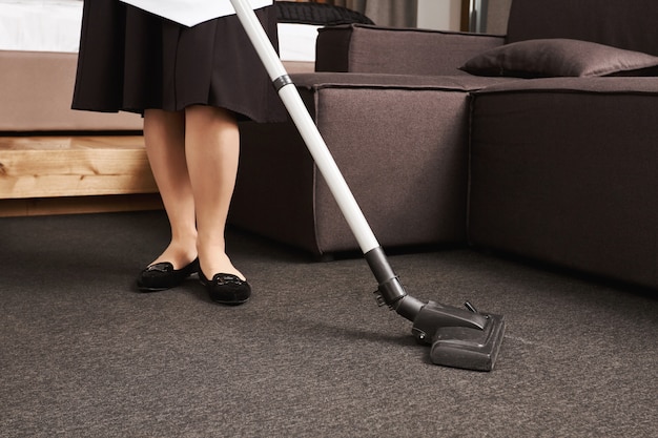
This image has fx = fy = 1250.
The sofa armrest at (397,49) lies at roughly 4.5 meters from the camera.
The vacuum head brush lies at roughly 2.8 meters from the camera.
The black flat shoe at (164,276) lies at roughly 3.3 meters from the camera.
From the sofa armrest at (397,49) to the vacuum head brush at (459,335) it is 1.9 meters.
